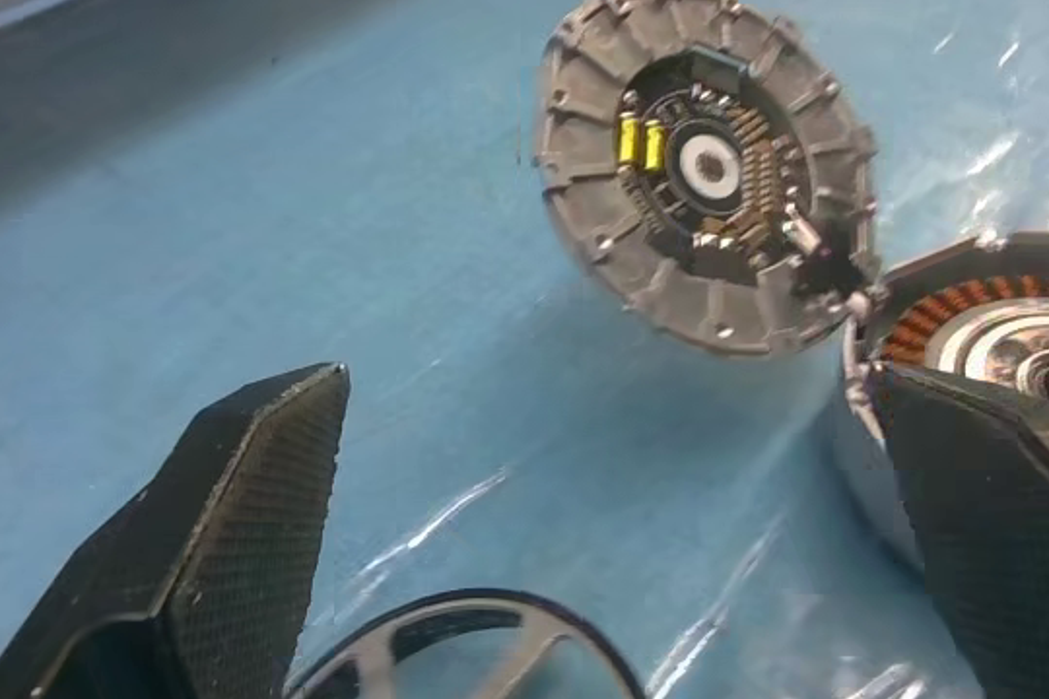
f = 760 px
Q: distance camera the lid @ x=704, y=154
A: In this image, the depth of the lid @ x=704, y=154 is roughly 6.8 inches.
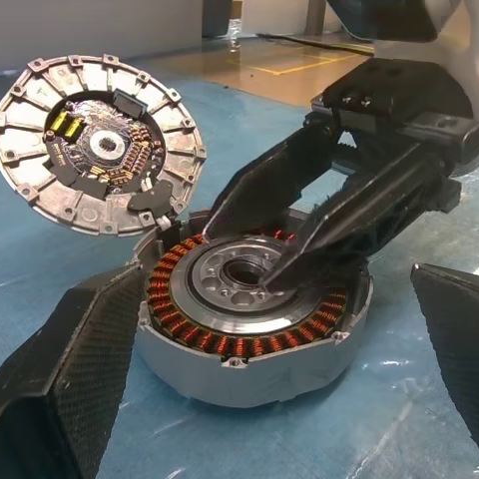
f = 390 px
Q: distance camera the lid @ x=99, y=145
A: In this image, the depth of the lid @ x=99, y=145 is roughly 6.9 inches.
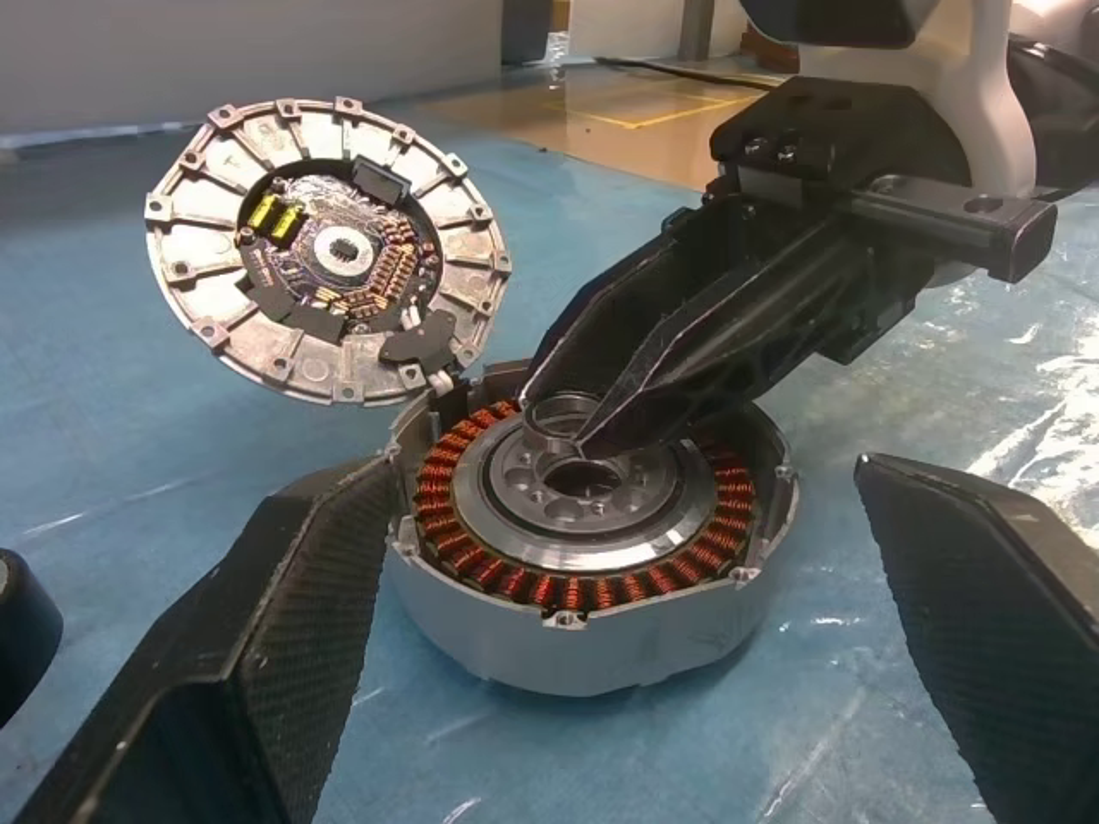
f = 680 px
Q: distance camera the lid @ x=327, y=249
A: In this image, the depth of the lid @ x=327, y=249 is roughly 7.0 inches.
